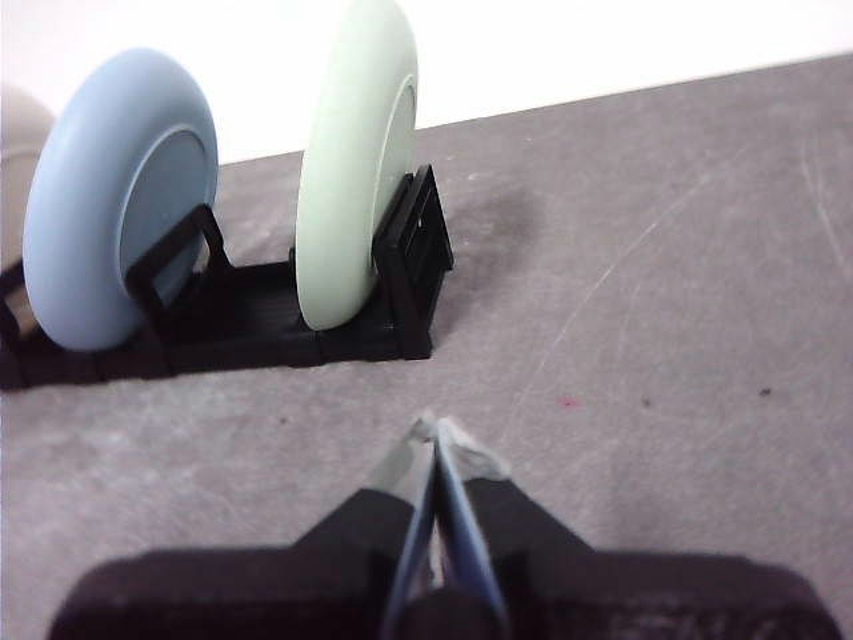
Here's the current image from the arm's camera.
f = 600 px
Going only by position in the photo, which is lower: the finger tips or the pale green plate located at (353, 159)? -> The finger tips
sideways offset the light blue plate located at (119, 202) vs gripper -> Left: 17.6 cm
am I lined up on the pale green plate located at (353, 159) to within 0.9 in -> No
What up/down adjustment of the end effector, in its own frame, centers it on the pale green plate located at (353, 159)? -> Up: 4.0 cm
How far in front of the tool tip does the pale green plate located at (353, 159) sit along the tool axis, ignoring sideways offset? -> Approximately 17.8 cm
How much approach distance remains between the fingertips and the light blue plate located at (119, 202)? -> Approximately 22.2 cm
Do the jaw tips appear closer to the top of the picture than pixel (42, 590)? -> Yes
